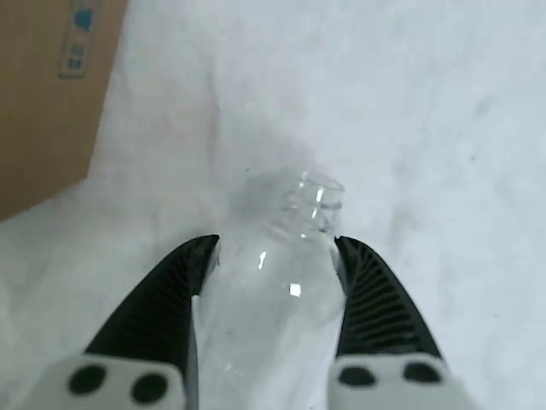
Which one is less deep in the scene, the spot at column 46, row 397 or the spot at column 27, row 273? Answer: The spot at column 46, row 397.
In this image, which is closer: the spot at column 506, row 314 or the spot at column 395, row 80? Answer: The spot at column 395, row 80.
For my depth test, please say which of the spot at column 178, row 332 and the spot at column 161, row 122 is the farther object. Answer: The spot at column 161, row 122.
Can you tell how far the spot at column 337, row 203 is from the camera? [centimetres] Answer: Approx. 13.5 cm.
